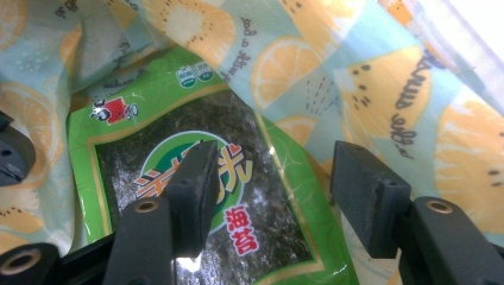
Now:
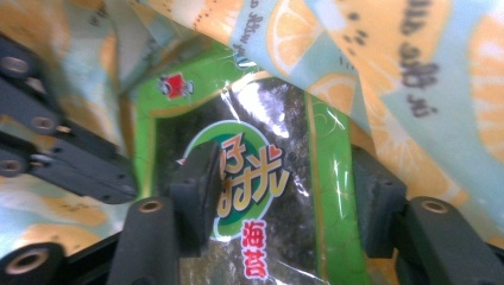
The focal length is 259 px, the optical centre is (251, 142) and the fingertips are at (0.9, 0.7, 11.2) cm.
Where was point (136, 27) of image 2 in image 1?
[108, 27]
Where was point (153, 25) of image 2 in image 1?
[130, 29]
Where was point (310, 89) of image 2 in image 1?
[277, 123]
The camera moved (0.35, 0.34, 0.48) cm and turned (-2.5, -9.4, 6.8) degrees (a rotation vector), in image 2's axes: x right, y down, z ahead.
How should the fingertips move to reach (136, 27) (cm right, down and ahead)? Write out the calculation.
Match in image 1: (108, 27)
Lens distortion: small
Corrected for the turn = (108, 27) rotated by (2.5, 9.4, -6.8) degrees = (145, 37)
Shift in y = 37 - 27 = 10 px
Pixels from centre = 37 - 142 = -105 px
Depth = (focal length × move down - pixels from centre × move ahead) / shift = (259 × 0.34 - (-105) × 0.48) / 10 = (88.06 - (-50.4)) / 10 = 138.46 / 10 = 13.8 cm
Right of the camera = (x - centre x) × depth / focal length = (136 - 251) × 13.8 / 259 = -6.1 cm
Down from the camera = (y - centre y) × depth / focal length = (27 - 142) × 13.8 / 259 = -6.1 cm
Offset = (right, down, depth) - fingertips = (-6.1, -6.1, 13.8) - (0.9, 0.7, 11.2) = (-7.0, -6.8, 2.6) cm
Would the fingertips close on that exact spot? no
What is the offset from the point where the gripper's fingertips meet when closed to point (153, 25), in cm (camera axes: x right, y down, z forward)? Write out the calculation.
Match in image 1: (130, 29)
Lens distortion: small, but the shift is too small to rely on once the turn is undone
Depth by eye ≈ 13.5 cm
Right of the camera = (x - centre x) × depth / focal length = (153 - 251) × 13.5 / 259 = -5.1 cm
Down from the camera = (y - centre y) × depth / focal length = (25 - 142) × 13.5 / 259 = -6.1 cm
Offset = (right, down, depth) - fingertips = (-5.1, -6.1, 13.5) - (0.9, 0.7, 11.2) = (-6.0, -6.8, 2.3) cm
Would the fingertips close on that exact spot? no
